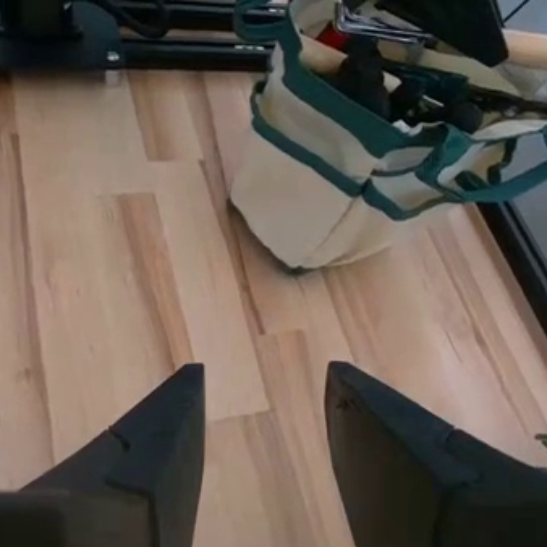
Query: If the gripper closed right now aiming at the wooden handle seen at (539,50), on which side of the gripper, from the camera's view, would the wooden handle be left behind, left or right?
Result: right
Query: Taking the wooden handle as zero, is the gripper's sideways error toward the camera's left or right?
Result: left
